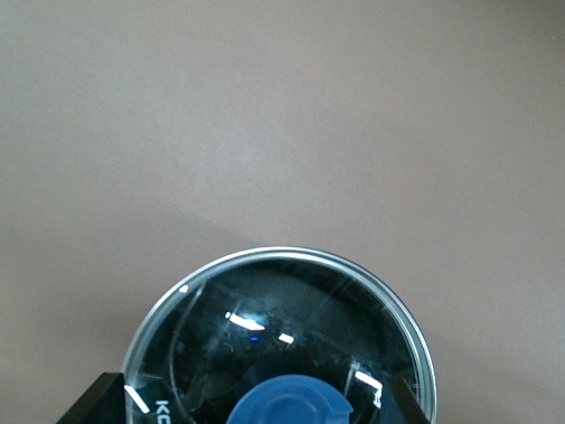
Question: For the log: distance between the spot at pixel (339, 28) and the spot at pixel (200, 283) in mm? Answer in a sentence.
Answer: It's about 223 mm.

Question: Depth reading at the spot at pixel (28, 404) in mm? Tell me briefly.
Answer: Somewhere near 299 mm.

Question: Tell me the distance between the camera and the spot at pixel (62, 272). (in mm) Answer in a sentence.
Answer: I'd estimate 305 mm.

